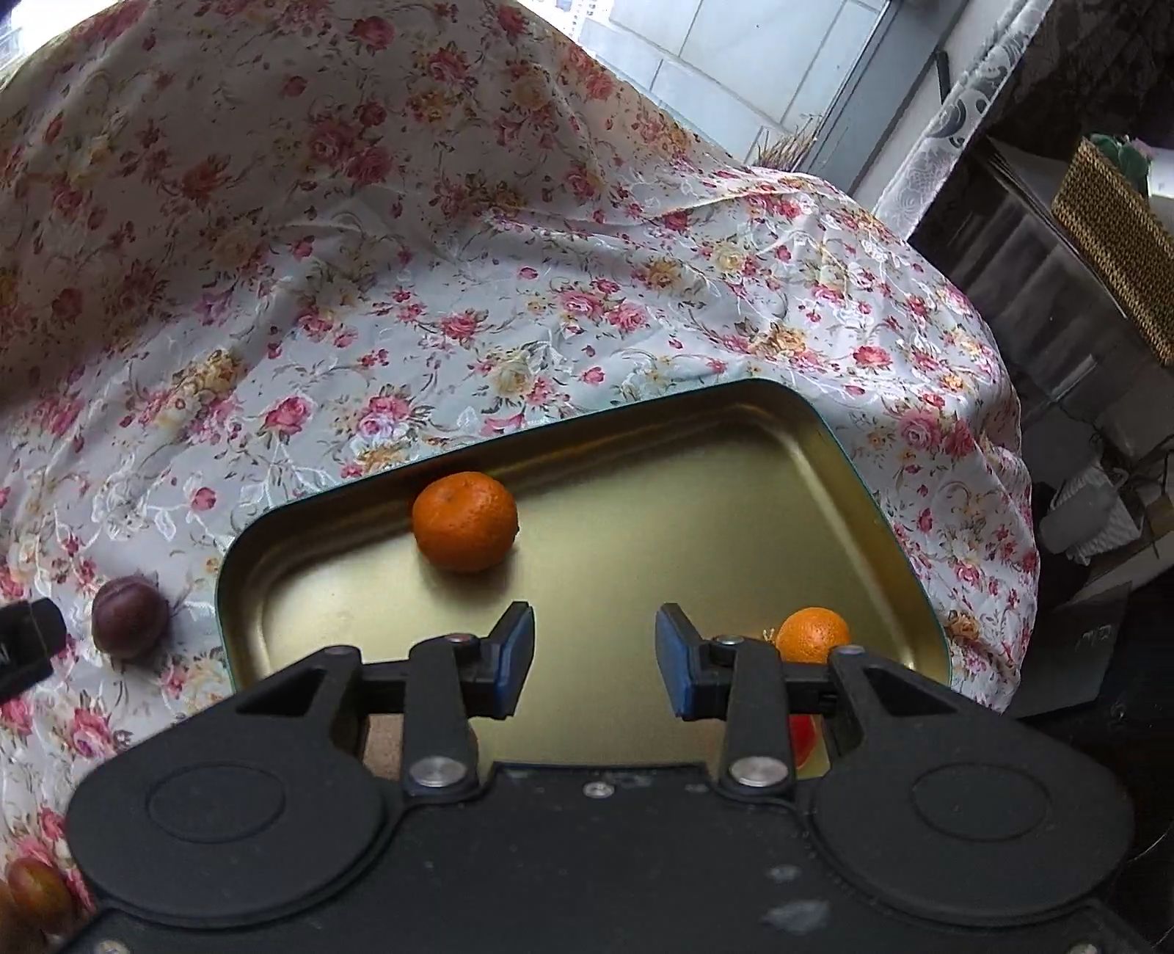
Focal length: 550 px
Estimate the mandarin's real width, not how big it looks in the image.
1.7 in
How far is the gold tray from where the picture was taken?
11.2 in
